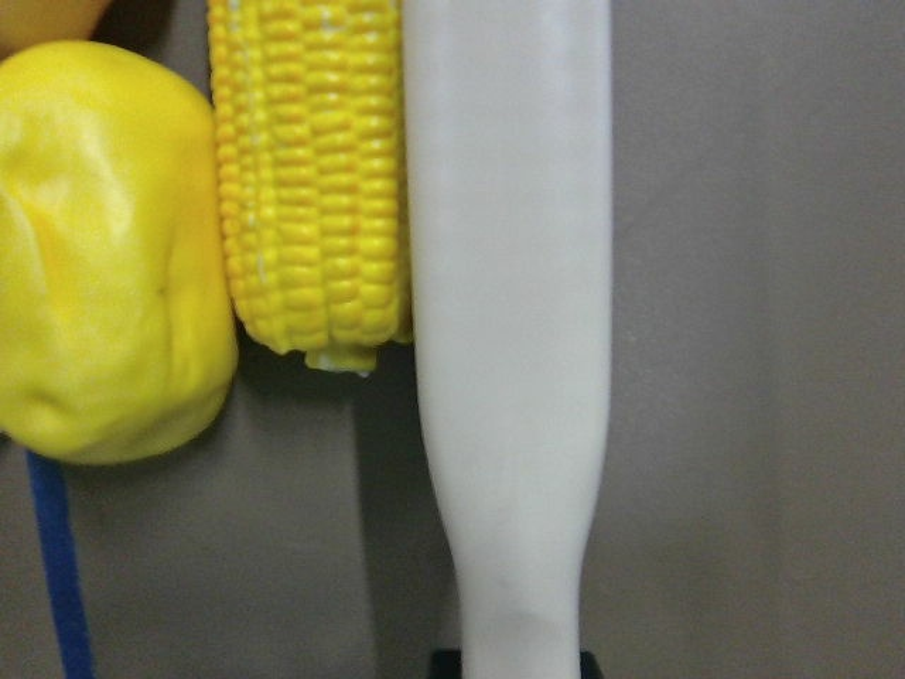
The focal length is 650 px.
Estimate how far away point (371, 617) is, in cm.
20.7
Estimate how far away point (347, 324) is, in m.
0.14
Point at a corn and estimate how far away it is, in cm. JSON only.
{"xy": [306, 77], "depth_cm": 13.4}
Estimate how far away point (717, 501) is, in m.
0.21
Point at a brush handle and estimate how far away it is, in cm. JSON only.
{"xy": [506, 77], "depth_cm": 10.3}
